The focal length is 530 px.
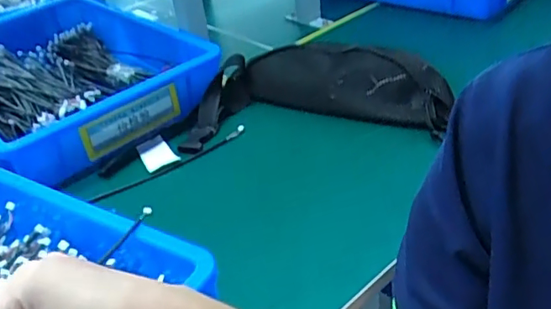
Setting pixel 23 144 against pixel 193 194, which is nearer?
pixel 23 144

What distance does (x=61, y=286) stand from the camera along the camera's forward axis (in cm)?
28.2

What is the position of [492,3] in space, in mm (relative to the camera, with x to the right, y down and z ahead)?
(345, -239, 842)

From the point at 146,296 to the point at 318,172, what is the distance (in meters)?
0.457

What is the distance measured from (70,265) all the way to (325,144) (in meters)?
0.451

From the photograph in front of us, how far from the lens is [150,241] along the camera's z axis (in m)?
0.401

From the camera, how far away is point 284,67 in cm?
67.4

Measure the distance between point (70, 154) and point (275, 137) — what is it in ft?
0.812

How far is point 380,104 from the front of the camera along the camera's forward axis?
2.069 feet

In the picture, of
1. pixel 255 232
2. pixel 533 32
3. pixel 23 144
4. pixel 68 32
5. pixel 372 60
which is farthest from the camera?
pixel 68 32

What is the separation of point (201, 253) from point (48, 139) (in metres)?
0.284

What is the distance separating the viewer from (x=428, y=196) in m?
0.324

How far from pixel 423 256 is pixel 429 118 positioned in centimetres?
31.1

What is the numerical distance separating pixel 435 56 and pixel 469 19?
87mm

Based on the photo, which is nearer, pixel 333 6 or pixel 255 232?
pixel 255 232

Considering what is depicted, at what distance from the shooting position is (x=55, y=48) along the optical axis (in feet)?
3.037

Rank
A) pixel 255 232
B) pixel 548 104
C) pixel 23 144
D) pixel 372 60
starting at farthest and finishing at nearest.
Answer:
pixel 255 232, pixel 372 60, pixel 23 144, pixel 548 104

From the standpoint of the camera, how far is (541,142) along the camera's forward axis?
263mm

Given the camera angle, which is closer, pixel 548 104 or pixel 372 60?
pixel 548 104

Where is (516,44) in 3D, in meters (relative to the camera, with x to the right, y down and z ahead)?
(0.397, -0.180, 0.872)

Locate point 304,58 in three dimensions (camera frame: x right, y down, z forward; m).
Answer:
(0.038, -0.126, 0.694)

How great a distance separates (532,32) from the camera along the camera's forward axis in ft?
2.865

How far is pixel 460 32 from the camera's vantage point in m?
0.844
